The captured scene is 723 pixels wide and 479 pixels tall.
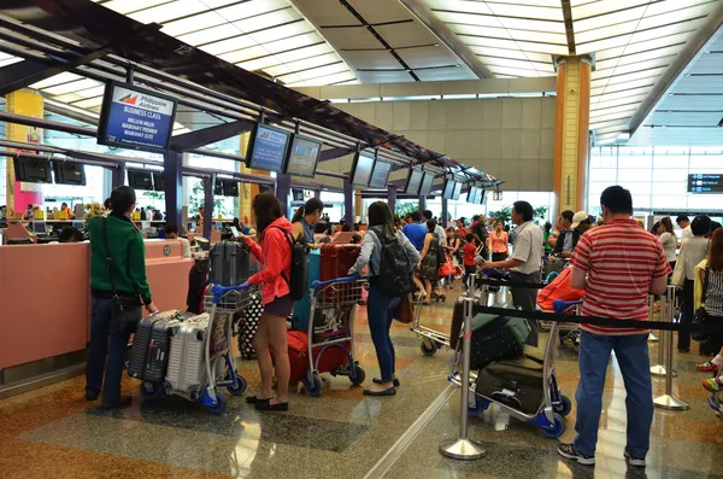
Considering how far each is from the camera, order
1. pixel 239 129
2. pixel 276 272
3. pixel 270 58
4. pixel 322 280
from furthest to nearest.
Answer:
pixel 270 58
pixel 239 129
pixel 322 280
pixel 276 272

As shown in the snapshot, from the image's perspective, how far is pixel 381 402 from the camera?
16.8 ft

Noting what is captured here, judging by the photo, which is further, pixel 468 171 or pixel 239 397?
pixel 468 171

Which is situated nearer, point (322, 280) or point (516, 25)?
point (322, 280)

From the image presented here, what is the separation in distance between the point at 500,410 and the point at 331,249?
1902 millimetres

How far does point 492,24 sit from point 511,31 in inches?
46.5

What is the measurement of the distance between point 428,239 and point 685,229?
5.57 meters

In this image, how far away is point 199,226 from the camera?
17.0 metres

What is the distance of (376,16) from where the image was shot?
72.0 feet

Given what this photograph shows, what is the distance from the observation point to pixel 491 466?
3.80 meters

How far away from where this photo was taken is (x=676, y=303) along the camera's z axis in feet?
31.1

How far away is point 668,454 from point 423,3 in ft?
61.3

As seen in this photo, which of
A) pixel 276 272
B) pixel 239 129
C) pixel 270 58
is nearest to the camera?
pixel 276 272

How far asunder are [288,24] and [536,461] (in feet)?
73.2

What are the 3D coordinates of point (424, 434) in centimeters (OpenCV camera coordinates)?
(43, 131, 434)

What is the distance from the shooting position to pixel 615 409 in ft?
17.0

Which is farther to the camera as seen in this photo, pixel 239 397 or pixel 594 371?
pixel 239 397

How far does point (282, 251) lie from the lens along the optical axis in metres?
4.61

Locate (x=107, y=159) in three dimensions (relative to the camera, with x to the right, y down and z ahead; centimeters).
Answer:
(-500, -157, 1273)

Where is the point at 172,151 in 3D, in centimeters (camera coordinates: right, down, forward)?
(-265, -124, 907)

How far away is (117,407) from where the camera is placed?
4727mm

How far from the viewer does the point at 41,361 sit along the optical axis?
5.32 metres

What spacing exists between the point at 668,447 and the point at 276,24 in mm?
22212
